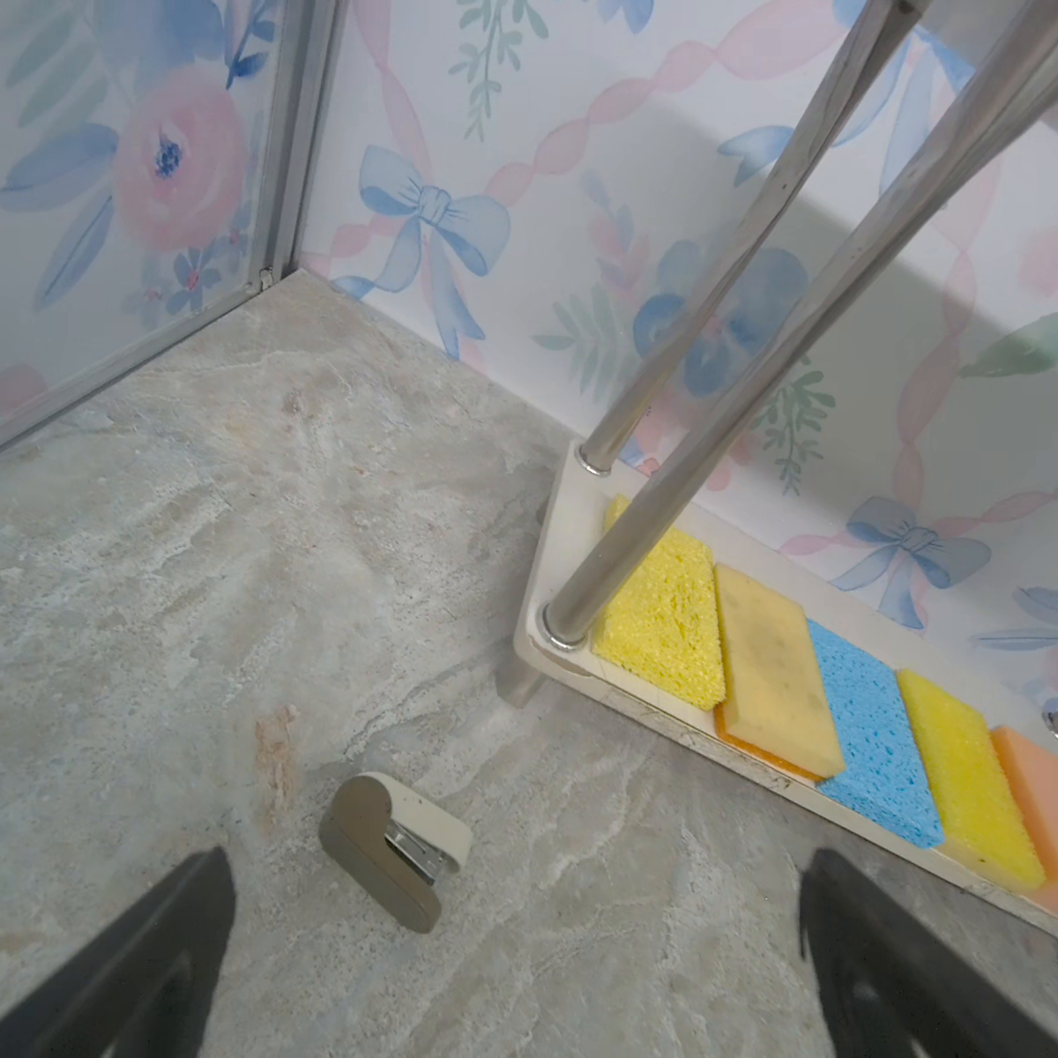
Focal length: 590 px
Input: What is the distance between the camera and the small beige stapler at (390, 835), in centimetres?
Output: Roughly 25.8cm
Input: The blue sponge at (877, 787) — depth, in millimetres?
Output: Roughly 330mm
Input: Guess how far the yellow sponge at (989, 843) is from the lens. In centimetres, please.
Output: Roughly 33.5cm
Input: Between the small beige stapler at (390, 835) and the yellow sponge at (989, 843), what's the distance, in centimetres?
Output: Roughly 33.5cm
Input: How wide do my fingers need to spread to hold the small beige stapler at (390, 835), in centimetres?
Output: Roughly 5.6cm
